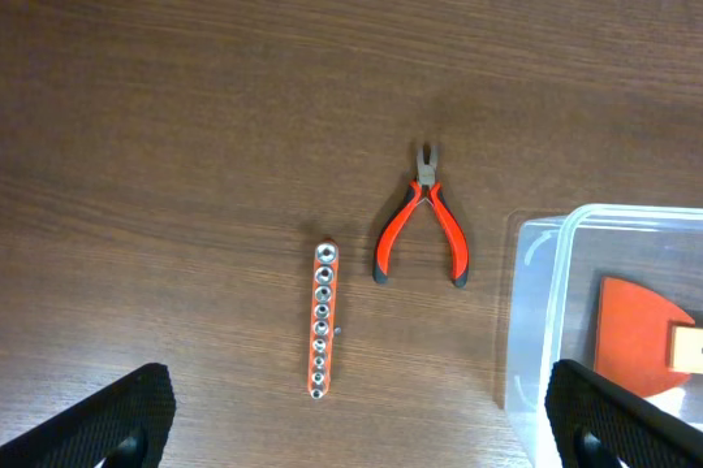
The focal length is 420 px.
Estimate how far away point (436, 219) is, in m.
0.33
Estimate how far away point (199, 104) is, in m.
0.33
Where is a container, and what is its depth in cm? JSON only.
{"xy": [698, 254], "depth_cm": 33.7}
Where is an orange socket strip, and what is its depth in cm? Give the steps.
Pixel: (326, 261)
Edge pixels: (318, 398), (326, 241)
Apparent size = √((326 − 318)² + (398 − 241)²) = 157 px
Physical size ≈ 12.3 cm
Distance = focal length × physical size / apparent size = 420 × 12.3 / 157 = 32.9 cm
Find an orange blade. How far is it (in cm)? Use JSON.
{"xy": [638, 316], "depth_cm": 32.8}
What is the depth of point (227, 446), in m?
0.34
